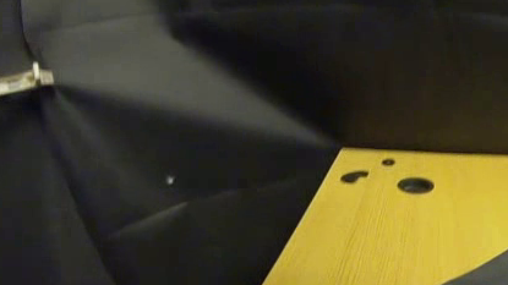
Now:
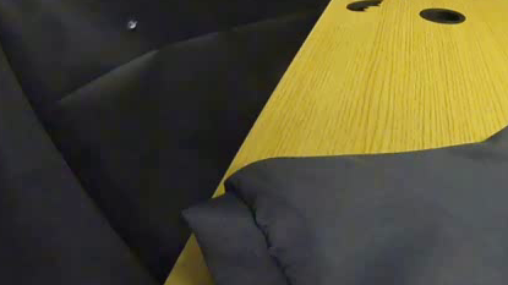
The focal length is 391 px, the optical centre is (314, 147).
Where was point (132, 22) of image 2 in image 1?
[170, 178]
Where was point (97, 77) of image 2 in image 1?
[140, 217]
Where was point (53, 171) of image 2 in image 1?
out of view
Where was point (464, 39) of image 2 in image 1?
[428, 207]
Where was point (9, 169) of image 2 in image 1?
[63, 281]
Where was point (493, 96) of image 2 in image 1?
[436, 257]
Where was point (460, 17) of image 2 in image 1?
[430, 185]
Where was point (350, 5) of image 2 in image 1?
[344, 176]
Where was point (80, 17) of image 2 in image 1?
[128, 169]
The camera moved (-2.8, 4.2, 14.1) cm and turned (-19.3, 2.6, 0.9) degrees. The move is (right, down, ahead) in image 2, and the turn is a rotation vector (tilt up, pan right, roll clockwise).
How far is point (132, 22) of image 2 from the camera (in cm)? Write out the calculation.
Same point in image 1: (170, 178)
Lens distortion: too large to triangulate
Estimated depth ≈ 46.0 cm
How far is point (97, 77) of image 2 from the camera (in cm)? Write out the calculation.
Same point in image 1: (140, 217)
Lens distortion: too large to triangulate
Estimated depth ≈ 47.2 cm
